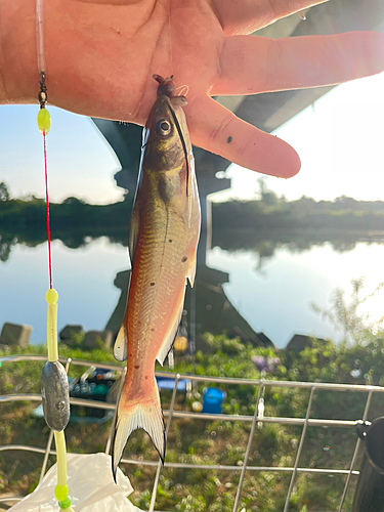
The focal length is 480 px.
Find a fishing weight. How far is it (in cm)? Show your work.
Position in the image: (55, 395)
Endpoints: (52, 361), (58, 431)
Size in the image = √((58 - 52)² + (431 - 361)²) = 70 px
Actual size ≈ 2.8 cm
Depth = focal length × actual size / size in the image = 480 × 2.8 / 70 = 19.2 cm
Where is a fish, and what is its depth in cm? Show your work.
Position in the image: (158, 265)
Endpoints: (115, 480), (170, 78)
Size in the image = √((170 - 115)² + (480 - 78)²) = 406 px
Actual size ≈ 15.4 cm
Depth = focal length × actual size / size in the image = 480 × 15.4 / 406 = 18.2 cm
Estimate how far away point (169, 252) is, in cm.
18.2
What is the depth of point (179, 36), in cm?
20.5
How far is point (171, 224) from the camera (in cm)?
18.2
